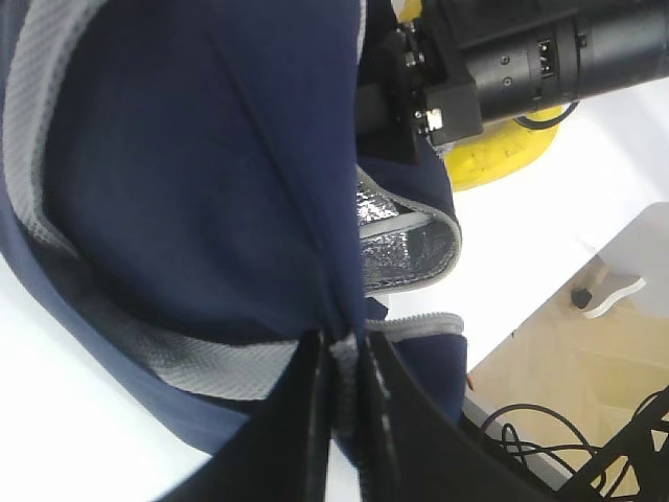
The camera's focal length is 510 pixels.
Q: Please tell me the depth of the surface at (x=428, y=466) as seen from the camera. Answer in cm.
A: 6.8 centimeters.
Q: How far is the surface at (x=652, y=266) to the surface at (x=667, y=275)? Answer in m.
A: 0.044 meters.
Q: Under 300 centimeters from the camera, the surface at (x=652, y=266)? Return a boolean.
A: True
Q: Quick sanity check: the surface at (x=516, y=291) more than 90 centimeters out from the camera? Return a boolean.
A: False
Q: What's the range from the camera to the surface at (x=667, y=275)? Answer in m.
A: 1.443 meters.
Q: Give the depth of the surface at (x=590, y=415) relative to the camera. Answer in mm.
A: 1517 millimeters.
